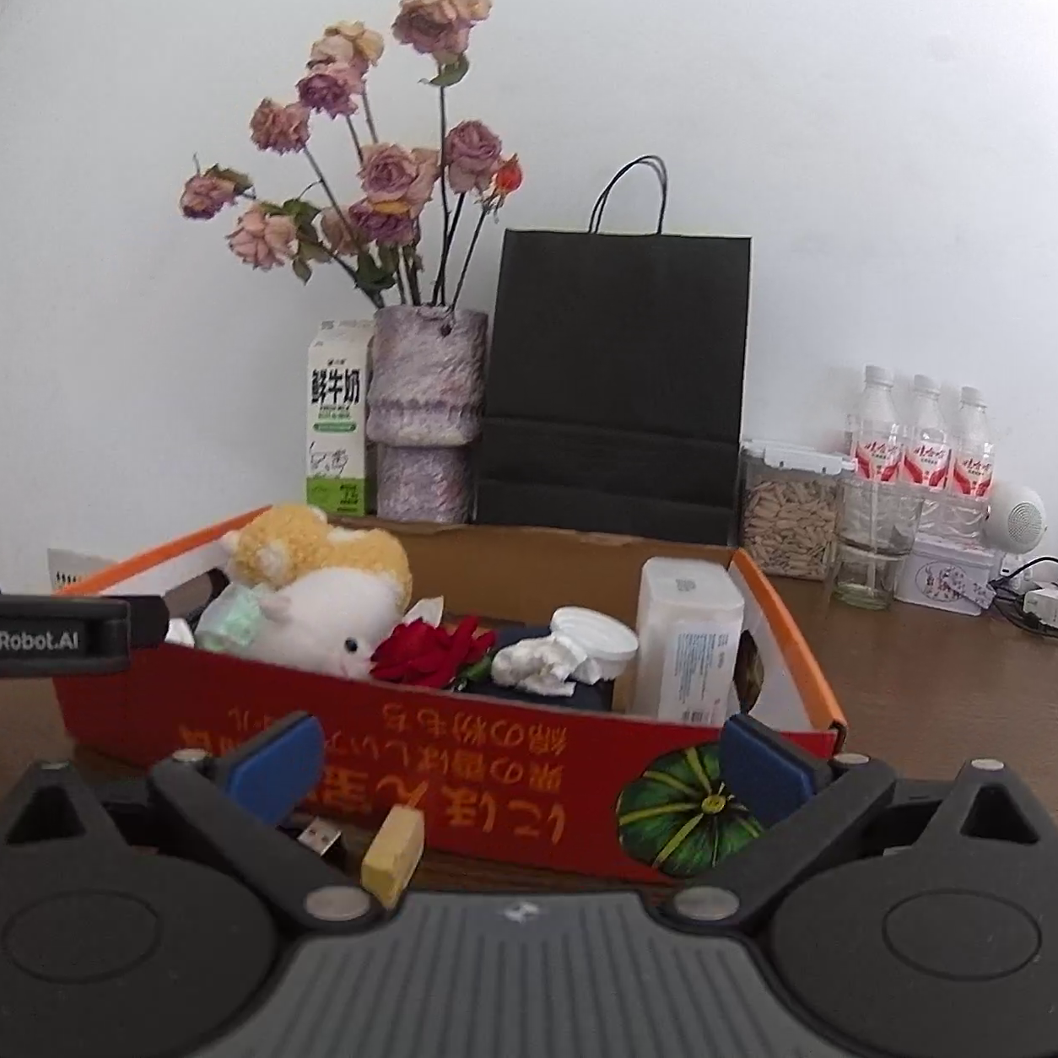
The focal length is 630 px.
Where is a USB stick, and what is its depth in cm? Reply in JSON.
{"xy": [320, 835], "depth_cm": 18.6}
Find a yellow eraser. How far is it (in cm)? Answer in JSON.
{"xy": [393, 848], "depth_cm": 18.3}
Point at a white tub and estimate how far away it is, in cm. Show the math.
Position in the image: (687, 645)
Opposite edges: (639, 637), (737, 645)
Apparent size = √((737 − 639)² + (645 − 637)²) = 98 px
Actual size ≈ 4.1 cm
Distance from the camera = focal length × actual size / apparent size = 630 × 4.1 / 98 = 26.4 cm
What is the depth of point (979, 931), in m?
0.041
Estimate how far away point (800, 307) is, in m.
0.596
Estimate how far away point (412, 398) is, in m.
0.614
